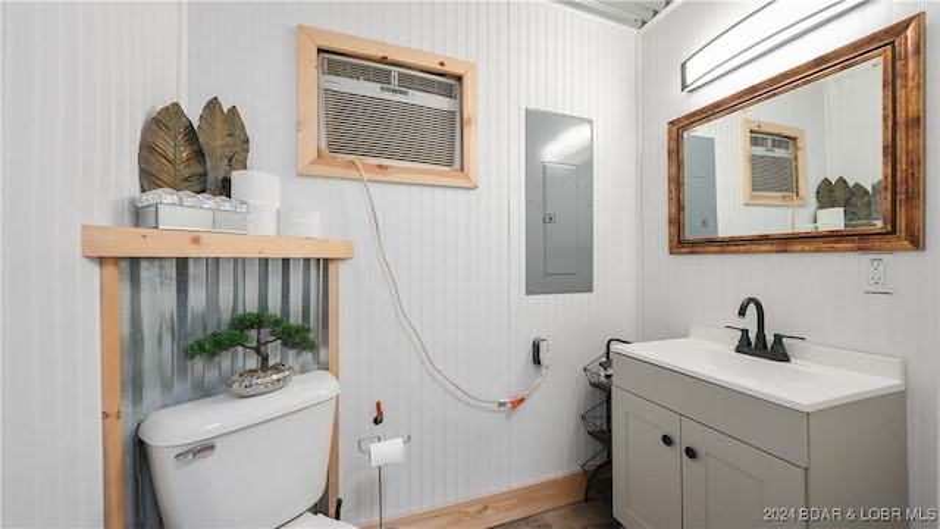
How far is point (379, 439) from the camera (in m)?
1.339
